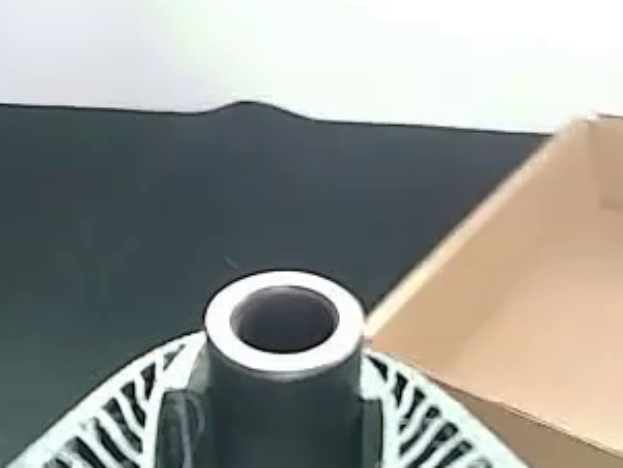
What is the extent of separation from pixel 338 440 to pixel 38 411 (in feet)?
0.816

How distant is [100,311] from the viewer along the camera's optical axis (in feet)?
1.272

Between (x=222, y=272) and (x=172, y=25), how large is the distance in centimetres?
17.8

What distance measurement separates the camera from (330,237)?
402mm

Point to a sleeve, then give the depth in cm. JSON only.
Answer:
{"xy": [282, 433], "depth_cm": 11.7}

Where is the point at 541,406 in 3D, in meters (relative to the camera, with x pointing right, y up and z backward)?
(0.074, -0.055, -0.303)

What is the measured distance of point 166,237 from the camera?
16.76 inches

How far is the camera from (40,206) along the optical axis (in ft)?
1.553

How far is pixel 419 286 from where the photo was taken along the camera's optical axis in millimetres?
298

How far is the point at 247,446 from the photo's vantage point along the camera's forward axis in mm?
119

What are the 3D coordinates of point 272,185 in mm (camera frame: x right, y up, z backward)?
(-19, 23, -447)

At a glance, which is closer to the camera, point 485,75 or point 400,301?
point 400,301

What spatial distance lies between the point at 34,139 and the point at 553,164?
31.7 cm

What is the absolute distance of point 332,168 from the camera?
0.449m

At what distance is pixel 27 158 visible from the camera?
1.721 feet

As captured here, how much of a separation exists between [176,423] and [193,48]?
0.418 m

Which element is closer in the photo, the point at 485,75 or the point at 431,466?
the point at 431,466

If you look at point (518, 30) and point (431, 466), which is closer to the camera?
point (431, 466)
